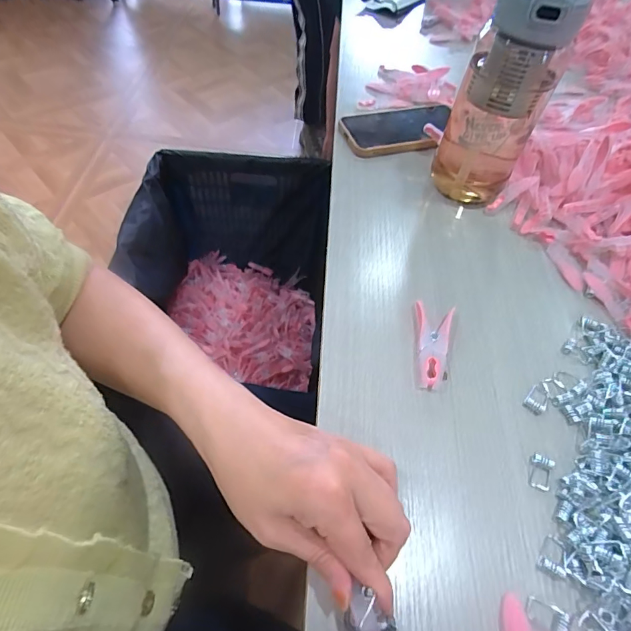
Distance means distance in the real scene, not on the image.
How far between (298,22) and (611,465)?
1.65m

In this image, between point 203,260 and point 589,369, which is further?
point 203,260

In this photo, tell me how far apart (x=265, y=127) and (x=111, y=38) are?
47.19 inches

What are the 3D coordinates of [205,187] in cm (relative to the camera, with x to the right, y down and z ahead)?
(-29.6, -34.4, 112.7)

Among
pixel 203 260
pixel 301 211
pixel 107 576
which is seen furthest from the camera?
pixel 203 260

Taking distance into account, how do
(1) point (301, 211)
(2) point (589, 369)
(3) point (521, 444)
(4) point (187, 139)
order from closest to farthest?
(3) point (521, 444) → (2) point (589, 369) → (1) point (301, 211) → (4) point (187, 139)

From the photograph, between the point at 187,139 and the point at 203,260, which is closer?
the point at 203,260

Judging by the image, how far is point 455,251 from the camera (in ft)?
1.36

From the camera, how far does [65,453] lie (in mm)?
218

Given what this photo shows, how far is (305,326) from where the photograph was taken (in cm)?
111.5

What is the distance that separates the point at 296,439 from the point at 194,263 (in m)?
1.06

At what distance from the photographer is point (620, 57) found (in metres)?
0.61

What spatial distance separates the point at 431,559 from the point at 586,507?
0.11 m

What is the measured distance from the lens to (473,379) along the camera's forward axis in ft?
1.10

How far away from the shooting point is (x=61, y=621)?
0.21m

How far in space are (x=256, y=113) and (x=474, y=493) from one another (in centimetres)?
188.9

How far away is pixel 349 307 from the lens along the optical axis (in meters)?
0.38

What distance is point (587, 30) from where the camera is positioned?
2.123 ft

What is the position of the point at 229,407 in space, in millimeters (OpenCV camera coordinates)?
(-53, 57, 263)

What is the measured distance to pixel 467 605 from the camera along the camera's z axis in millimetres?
249

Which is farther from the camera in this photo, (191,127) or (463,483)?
(191,127)

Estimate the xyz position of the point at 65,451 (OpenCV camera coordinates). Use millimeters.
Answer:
(-130, 70, 218)

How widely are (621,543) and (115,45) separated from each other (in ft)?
9.15
